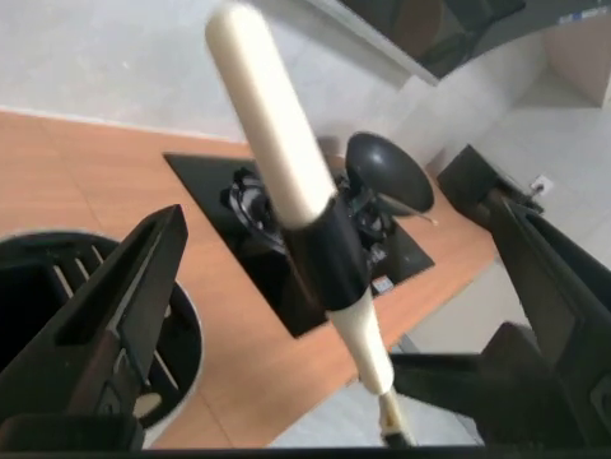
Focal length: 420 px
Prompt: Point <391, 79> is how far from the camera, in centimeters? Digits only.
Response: 115

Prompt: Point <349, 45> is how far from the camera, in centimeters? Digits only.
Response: 94

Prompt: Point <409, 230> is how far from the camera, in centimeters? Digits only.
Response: 120

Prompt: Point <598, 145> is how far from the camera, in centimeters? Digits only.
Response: 166

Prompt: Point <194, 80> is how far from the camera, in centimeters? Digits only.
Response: 83

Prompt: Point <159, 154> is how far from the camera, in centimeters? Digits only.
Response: 80

